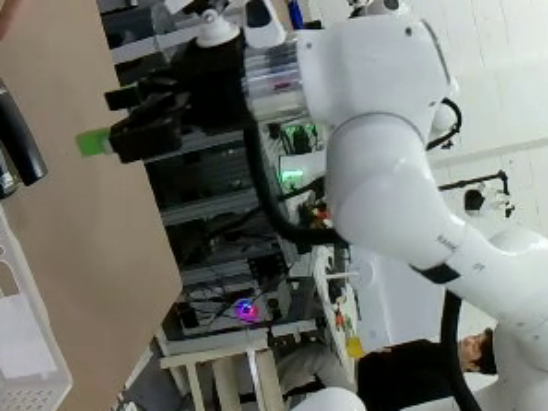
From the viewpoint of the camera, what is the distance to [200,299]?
2869mm

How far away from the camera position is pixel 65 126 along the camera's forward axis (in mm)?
819

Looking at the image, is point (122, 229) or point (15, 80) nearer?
point (15, 80)

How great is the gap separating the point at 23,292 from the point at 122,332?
1.018 feet

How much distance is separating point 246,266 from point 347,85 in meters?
2.23

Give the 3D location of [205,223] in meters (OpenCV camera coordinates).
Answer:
(-0.286, 0.076, 2.793)

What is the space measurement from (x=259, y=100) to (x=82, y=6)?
45.8 centimetres

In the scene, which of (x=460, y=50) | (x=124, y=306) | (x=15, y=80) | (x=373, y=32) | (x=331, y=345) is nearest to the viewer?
(x=373, y=32)

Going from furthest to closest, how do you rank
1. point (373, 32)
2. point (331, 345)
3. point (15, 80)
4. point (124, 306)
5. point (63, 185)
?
1. point (331, 345)
2. point (124, 306)
3. point (63, 185)
4. point (15, 80)
5. point (373, 32)

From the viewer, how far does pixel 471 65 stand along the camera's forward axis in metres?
3.54

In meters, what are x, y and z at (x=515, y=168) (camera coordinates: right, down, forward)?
(1.387, -0.216, 3.684)

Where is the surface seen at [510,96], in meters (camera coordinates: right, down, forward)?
(1.307, -0.614, 3.544)

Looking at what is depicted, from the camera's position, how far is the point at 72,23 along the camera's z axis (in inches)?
34.60

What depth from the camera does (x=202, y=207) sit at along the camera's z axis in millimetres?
2579

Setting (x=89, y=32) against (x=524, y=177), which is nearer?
(x=89, y=32)

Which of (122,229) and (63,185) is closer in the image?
(63,185)

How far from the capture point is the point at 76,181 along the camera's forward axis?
82.8 centimetres

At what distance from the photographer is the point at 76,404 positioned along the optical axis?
711 mm

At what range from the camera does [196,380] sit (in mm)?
2844

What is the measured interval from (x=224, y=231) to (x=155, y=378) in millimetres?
692

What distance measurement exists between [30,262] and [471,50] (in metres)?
3.25

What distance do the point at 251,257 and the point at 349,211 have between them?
218.5 cm

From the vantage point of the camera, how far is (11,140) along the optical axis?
63.9cm
